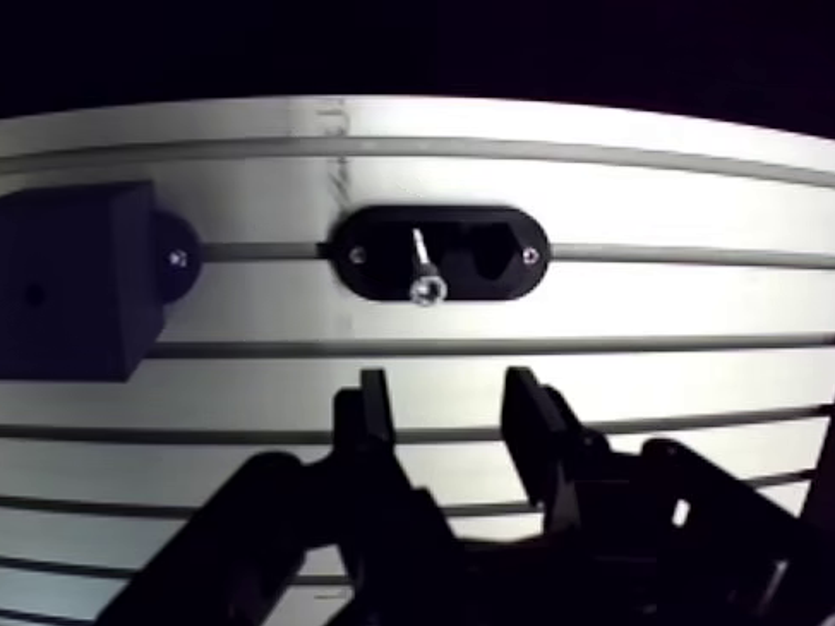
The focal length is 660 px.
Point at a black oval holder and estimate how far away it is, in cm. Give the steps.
Location: (465, 220)
Opposite edges: (319, 254), (552, 254)
Span in pixels = 552 - 319 = 233 px
Real span: about 11.4 cm
Distance from the camera = focal length * real span / span in pixels = 660 * 11.4 / 233 = 32.3 cm
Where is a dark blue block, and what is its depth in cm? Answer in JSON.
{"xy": [54, 283], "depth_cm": 24.6}
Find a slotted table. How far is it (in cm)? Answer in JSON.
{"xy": [669, 223], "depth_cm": 30.7}
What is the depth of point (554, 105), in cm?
29.1
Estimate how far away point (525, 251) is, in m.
0.30
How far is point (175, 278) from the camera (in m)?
0.30
